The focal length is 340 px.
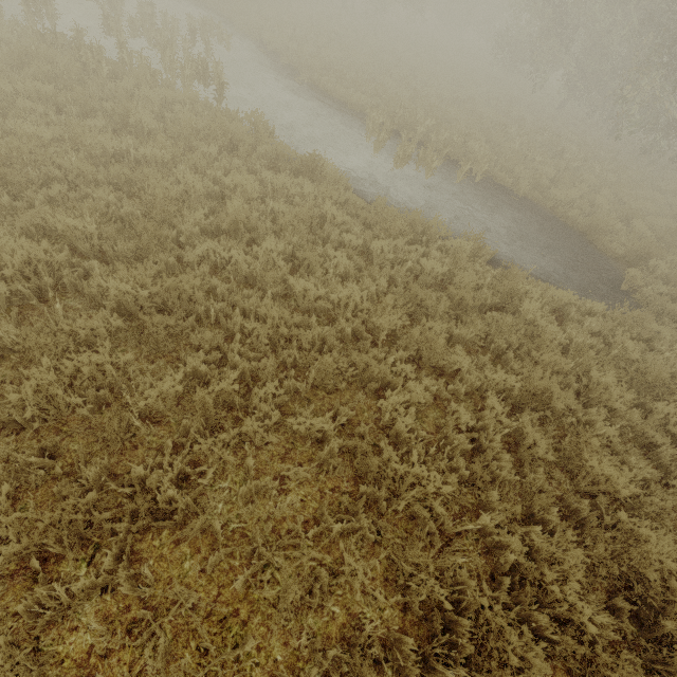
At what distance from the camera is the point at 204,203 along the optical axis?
6.35 meters

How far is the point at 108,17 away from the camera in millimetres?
11383

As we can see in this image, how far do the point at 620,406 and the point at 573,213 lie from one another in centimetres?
810

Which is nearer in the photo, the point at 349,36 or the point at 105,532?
the point at 105,532

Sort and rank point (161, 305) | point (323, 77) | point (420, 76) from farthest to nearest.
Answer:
point (420, 76) → point (323, 77) → point (161, 305)

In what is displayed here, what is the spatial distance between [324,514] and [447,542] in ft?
4.79

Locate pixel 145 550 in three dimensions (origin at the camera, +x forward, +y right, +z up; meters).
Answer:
(3.07, -1.75, -1.92)

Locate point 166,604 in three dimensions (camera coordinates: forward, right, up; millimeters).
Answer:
(2873, -1459, -2258)

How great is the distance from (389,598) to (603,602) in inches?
93.2

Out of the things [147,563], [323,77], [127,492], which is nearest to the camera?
[147,563]

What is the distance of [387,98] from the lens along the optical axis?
1313 centimetres

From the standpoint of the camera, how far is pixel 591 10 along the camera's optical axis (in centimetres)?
1694

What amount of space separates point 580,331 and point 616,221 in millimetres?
6883

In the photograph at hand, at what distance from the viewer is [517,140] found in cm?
1394

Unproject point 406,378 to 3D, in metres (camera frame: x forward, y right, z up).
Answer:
(5.11, 1.03, -0.60)

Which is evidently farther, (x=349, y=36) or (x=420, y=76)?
(x=349, y=36)

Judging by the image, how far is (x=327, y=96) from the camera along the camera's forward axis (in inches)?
525

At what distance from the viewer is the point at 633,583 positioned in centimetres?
388

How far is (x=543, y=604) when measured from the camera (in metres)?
3.48

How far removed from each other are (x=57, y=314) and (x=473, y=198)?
10.6 metres

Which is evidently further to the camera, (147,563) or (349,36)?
(349,36)

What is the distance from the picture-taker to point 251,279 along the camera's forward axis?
5.52 metres

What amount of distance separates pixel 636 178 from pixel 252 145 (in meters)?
17.4
